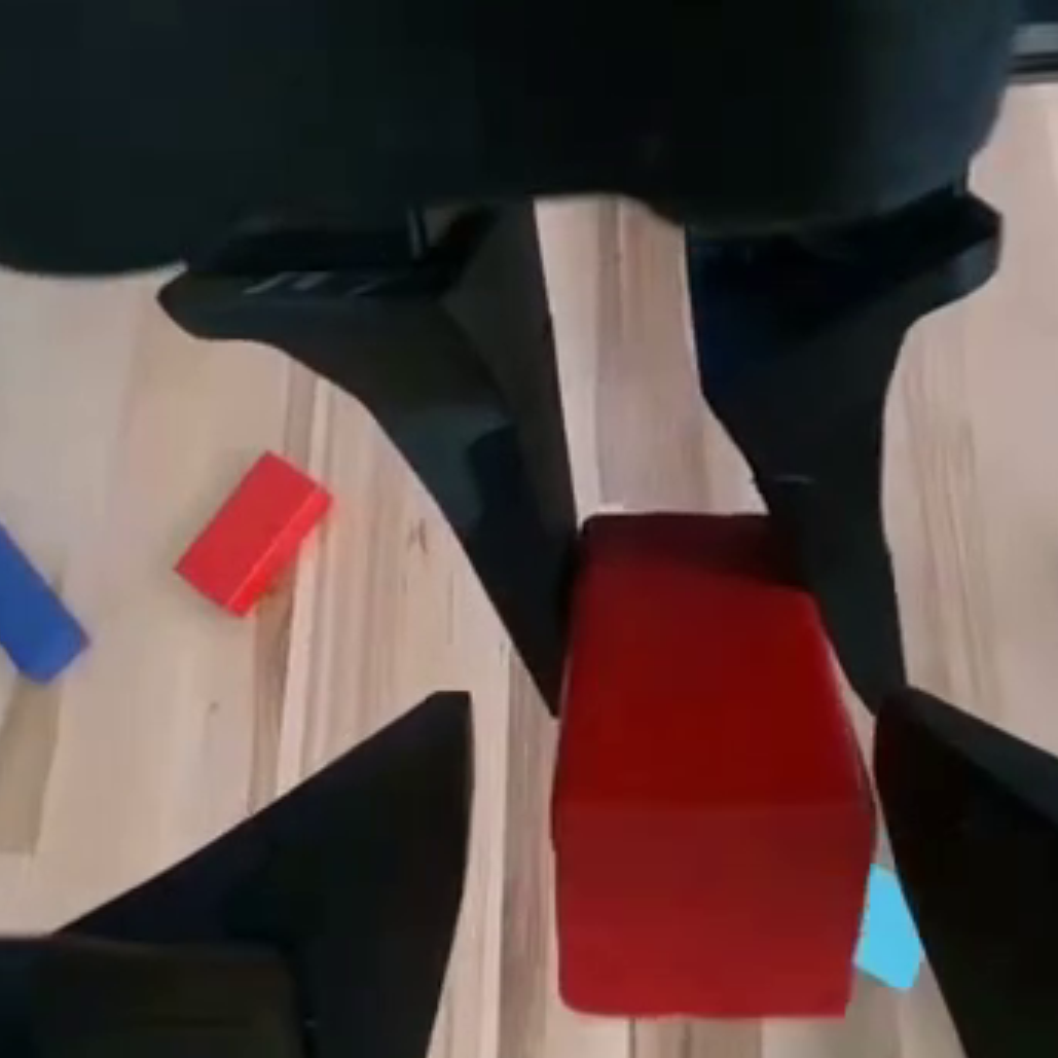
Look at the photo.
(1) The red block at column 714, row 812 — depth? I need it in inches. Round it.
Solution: 4 in
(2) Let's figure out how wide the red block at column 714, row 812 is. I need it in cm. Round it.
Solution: 3 cm
